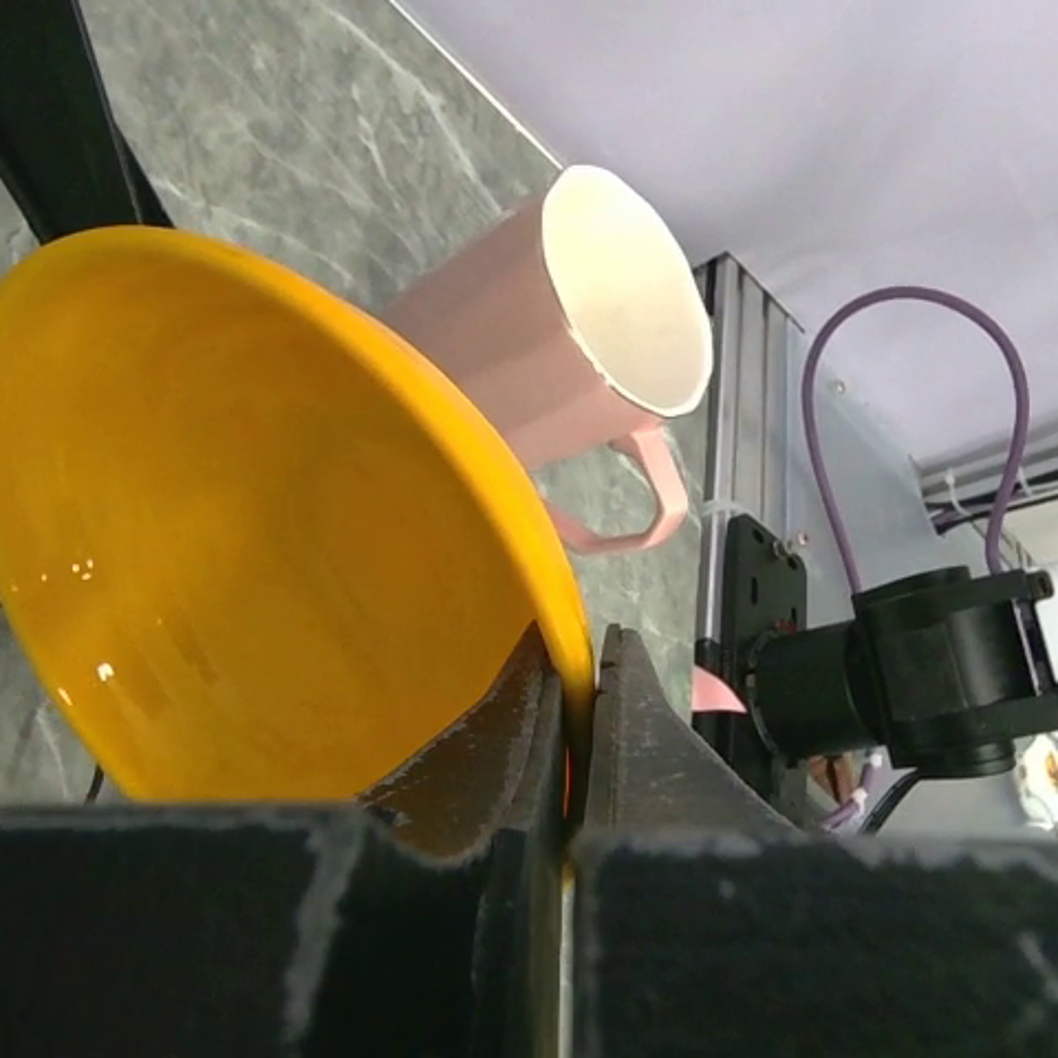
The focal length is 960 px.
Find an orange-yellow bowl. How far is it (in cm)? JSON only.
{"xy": [274, 552], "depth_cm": 17.4}
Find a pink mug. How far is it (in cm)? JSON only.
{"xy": [560, 325], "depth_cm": 27.0}
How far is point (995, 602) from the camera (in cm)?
38.8
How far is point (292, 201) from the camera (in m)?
0.350
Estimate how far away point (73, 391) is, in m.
0.157
